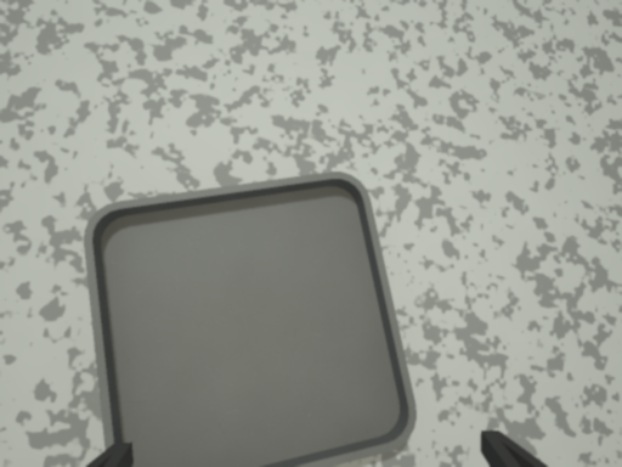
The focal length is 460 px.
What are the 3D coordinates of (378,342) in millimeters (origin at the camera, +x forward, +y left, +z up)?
(170, -25, -40)

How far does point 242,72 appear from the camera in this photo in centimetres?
18.7

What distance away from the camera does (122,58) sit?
18.1cm

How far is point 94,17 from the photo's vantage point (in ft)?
0.60

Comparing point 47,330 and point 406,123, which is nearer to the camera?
point 47,330

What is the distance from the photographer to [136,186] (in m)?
0.17

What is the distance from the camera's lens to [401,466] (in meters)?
0.17

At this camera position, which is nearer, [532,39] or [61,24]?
[61,24]

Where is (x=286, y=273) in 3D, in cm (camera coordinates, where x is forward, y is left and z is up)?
(17.0, 0.9, -1.5)

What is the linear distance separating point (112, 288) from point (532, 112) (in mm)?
189

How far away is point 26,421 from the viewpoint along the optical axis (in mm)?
151

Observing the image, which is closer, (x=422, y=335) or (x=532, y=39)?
(x=422, y=335)

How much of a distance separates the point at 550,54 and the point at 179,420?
22.1cm

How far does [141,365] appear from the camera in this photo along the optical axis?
15.7cm

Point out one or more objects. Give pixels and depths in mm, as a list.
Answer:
- tray [247, 326]: 164 mm

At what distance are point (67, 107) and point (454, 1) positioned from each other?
0.567 ft

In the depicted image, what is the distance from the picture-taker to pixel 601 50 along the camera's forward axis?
0.22 metres

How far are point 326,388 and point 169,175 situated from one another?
98 mm
